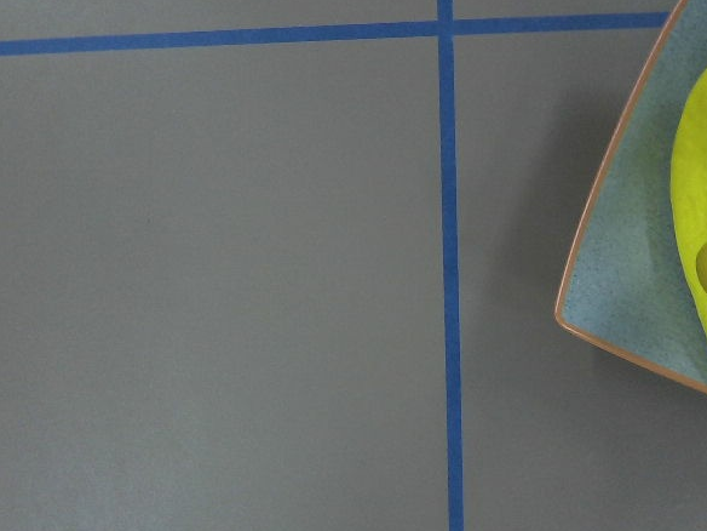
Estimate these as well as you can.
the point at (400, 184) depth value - 38.3 centimetres
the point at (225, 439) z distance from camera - 39.6 centimetres
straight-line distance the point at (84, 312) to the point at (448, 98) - 29.3 centimetres
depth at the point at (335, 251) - 38.7 centimetres
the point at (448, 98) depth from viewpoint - 37.9 centimetres
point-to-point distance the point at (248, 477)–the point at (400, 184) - 23.0 centimetres
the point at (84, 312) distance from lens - 39.4 centimetres
